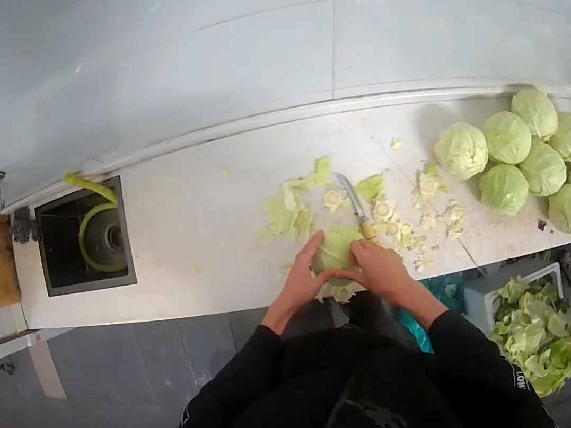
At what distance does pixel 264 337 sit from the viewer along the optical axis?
1.674 ft

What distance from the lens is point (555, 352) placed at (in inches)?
31.42

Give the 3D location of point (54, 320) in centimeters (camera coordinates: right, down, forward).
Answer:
(-75.3, 32.6, 82.0)

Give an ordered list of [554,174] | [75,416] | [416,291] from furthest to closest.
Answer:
1. [75,416]
2. [554,174]
3. [416,291]

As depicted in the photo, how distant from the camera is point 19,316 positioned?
815 mm

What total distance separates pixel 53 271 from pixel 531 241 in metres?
1.41

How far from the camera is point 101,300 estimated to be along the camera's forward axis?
0.80 m

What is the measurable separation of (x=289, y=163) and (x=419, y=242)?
1.164ft

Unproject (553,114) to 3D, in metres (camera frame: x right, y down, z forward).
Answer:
(0.658, -0.267, 0.579)

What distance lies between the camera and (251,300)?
2.552ft

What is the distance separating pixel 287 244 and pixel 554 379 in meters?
1.19

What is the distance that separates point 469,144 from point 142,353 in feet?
5.73

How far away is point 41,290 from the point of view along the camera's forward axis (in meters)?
0.83

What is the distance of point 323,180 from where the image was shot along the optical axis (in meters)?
0.75

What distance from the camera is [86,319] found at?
812mm

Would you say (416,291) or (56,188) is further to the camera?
(56,188)

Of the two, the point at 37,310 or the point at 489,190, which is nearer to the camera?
the point at 489,190

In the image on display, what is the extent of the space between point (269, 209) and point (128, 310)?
482 millimetres

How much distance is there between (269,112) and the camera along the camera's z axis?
2.435ft

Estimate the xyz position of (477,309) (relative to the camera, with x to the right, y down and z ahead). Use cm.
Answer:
(82.6, 39.5, 118.3)

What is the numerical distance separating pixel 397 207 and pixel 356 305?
37.5cm

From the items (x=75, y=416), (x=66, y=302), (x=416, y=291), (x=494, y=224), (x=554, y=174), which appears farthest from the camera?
(x=75, y=416)
